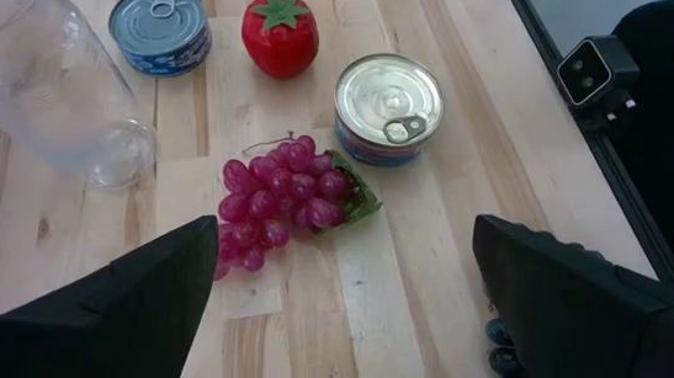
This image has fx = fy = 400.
Along its own axes, the gripper should go toward the strawberry @ column 280, row 33 by 1.4 inches left and 1.6 inches up.
To be level with the strawberry @ column 280, row 33, the gripper must still advance 9.2 inches.
